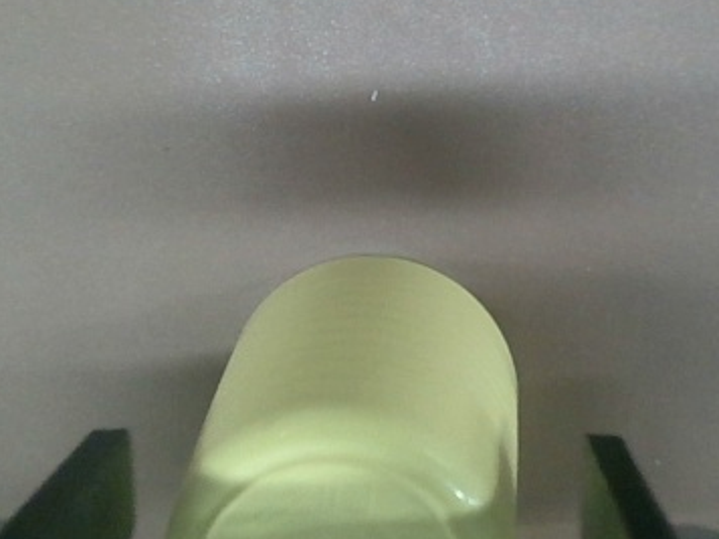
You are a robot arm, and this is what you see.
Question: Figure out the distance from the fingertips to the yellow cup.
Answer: It's 45 mm.

